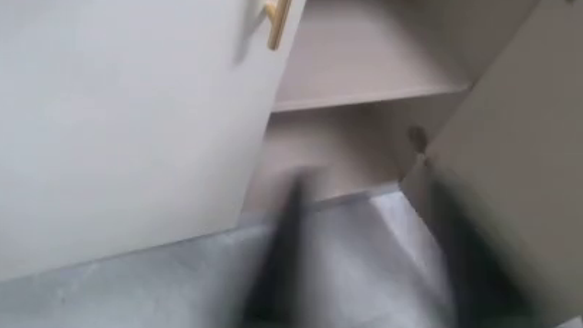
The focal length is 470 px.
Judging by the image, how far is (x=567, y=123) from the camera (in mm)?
660

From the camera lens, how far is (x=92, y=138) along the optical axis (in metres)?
0.512

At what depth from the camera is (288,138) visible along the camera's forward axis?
983 millimetres

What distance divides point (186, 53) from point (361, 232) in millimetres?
689

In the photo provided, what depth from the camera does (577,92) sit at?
2.092ft

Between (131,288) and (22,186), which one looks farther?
(131,288)

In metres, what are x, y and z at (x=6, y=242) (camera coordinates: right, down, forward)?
(-0.360, 0.101, 0.615)

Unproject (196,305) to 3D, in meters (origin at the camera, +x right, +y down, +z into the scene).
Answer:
(-0.173, 0.261, 0.858)

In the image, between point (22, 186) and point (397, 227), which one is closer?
point (22, 186)

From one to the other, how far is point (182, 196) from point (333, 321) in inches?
16.57

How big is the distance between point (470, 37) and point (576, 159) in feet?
0.882

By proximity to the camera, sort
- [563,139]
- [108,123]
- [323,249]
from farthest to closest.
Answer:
[323,249], [563,139], [108,123]

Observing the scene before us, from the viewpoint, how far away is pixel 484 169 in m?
0.810

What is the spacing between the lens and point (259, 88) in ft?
1.795

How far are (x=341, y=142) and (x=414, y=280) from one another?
34.9 cm

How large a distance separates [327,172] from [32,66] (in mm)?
635

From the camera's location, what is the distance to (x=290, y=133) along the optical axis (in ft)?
3.241

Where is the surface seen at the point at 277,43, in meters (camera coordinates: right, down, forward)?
(-0.013, -0.115, 0.460)

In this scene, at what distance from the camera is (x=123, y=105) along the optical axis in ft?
1.606

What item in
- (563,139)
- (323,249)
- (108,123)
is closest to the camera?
(108,123)

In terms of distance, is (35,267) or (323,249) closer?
(35,267)

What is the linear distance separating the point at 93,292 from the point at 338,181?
1.652 feet

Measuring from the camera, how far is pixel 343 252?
1.005 meters
